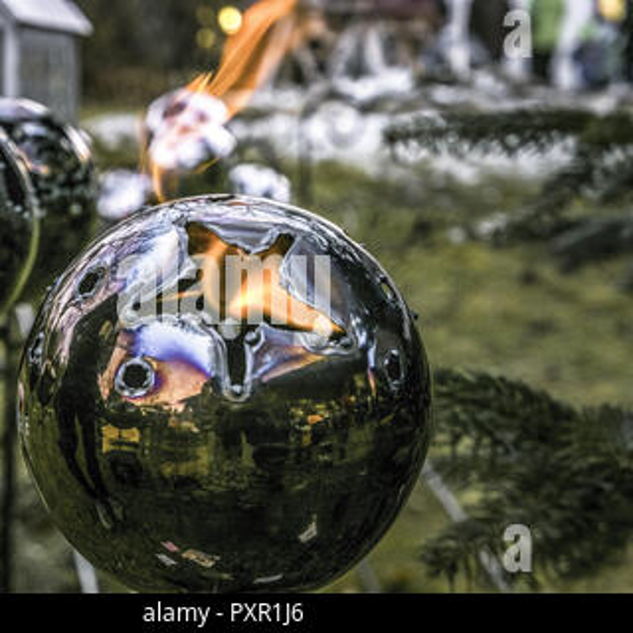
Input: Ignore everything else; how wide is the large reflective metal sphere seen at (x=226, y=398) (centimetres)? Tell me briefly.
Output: About 20.0 cm.
